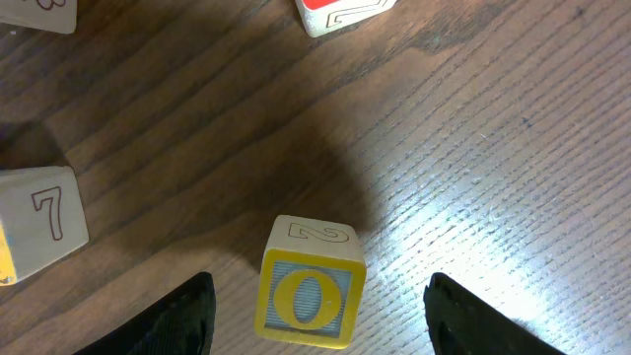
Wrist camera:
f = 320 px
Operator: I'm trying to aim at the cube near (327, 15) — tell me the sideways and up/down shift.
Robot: 0.4 cm right and 7.4 cm up
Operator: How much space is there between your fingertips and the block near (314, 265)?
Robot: Roughly 1.1 cm
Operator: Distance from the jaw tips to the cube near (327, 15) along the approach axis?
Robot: Roughly 2.7 cm
